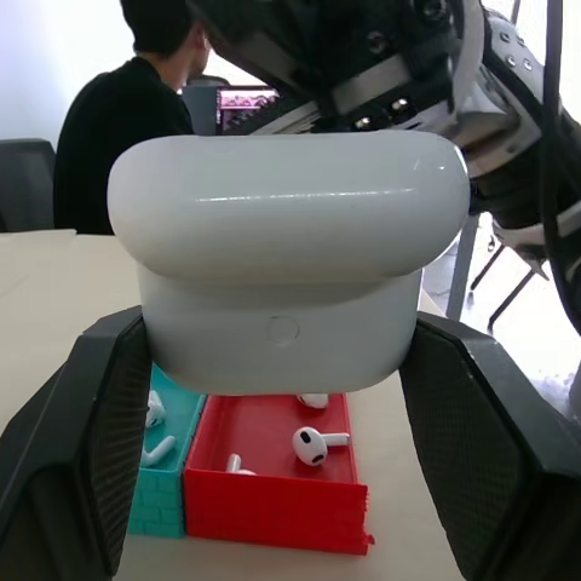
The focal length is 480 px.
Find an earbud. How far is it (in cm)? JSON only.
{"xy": [311, 444], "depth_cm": 25.3}
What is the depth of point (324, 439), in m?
0.263
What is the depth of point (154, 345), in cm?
9.2
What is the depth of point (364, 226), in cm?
7.1
